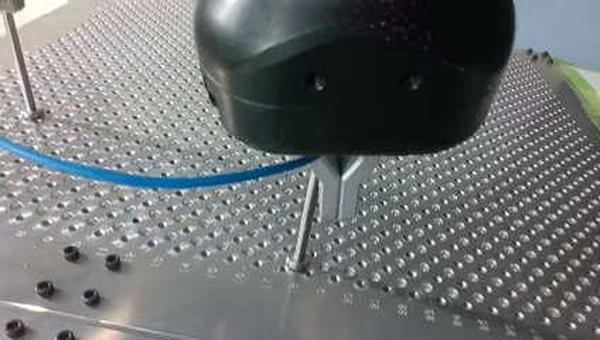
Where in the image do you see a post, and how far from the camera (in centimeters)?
[304,218], 30.0 centimeters

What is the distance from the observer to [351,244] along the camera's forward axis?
35.4 centimetres

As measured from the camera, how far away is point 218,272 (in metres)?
0.311

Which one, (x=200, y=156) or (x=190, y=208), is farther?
(x=200, y=156)

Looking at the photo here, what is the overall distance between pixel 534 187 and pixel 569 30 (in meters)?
0.543

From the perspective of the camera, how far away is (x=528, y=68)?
762mm

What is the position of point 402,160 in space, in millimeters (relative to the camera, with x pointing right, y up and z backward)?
(107, 20, -466)

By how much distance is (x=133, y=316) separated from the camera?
27.4 centimetres

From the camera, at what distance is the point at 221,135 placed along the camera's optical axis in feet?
1.473

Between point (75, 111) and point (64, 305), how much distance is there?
239 mm

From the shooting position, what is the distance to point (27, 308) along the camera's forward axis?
0.267 meters

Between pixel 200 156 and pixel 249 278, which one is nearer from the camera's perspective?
pixel 249 278

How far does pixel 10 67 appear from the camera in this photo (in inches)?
19.24

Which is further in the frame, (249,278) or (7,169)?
(7,169)

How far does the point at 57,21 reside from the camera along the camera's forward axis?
1.983ft

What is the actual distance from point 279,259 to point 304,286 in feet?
0.099

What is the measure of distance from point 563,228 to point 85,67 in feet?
1.811

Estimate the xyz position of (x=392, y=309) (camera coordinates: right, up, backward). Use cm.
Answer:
(6.4, -9.3, -31.0)
